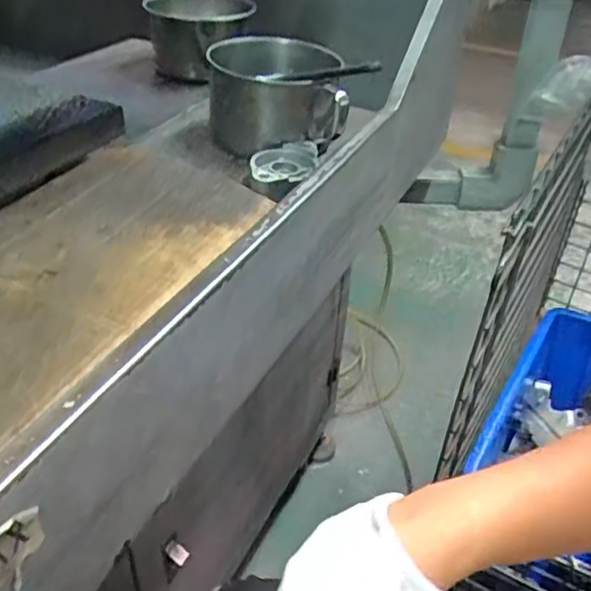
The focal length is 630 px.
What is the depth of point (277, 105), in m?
0.611
